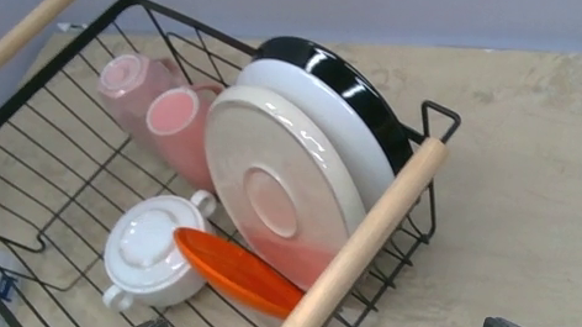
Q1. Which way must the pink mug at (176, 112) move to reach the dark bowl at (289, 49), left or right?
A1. right

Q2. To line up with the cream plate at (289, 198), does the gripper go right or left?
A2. left

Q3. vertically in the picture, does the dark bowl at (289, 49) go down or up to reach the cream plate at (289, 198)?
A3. down

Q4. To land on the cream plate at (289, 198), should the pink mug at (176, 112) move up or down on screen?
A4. down

